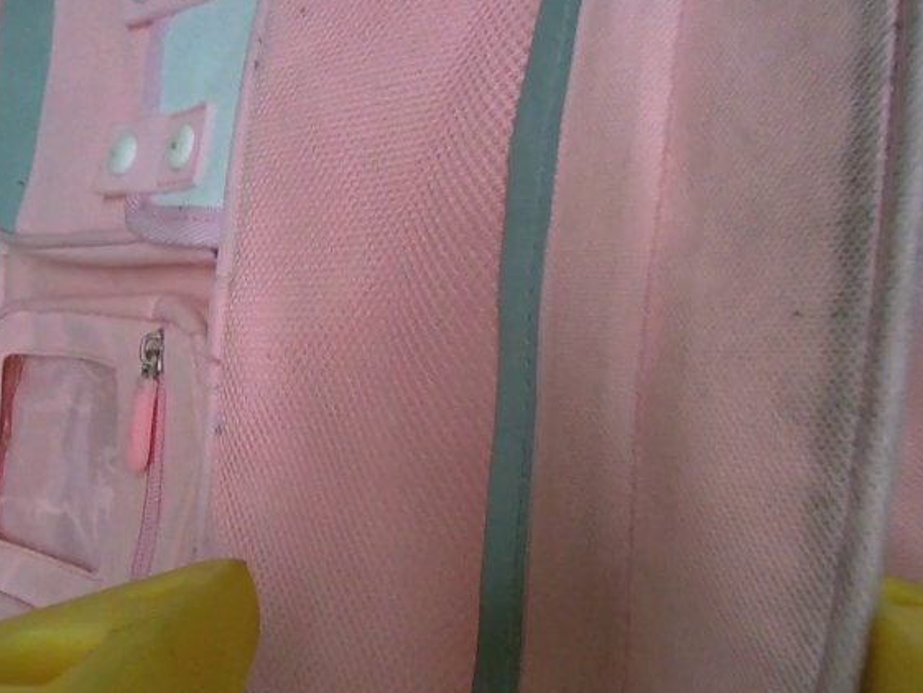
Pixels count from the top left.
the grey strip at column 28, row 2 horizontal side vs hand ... left
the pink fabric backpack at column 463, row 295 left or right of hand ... left
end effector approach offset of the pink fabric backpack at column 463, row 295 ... 4 centimetres
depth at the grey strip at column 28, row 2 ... 25 centimetres
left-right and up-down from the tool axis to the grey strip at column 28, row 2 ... 19 centimetres left, then 9 centimetres up
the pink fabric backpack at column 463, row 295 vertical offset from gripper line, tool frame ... 3 centimetres up
